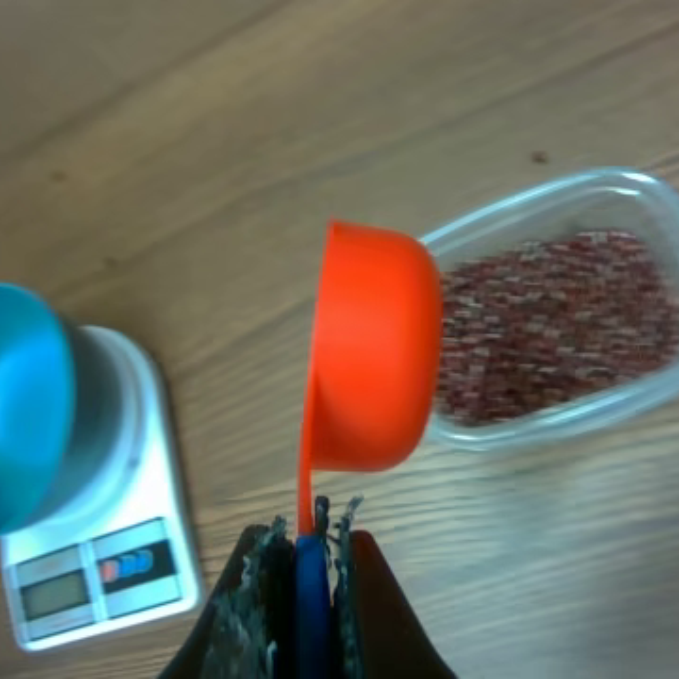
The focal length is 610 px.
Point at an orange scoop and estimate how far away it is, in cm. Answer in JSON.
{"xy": [378, 327], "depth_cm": 12.5}
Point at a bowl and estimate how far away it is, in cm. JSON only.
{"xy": [608, 197], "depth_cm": 30.6}
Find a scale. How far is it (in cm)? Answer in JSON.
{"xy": [100, 568], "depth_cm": 41.9}
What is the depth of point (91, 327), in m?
0.462
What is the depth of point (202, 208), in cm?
48.2
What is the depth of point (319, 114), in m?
0.460
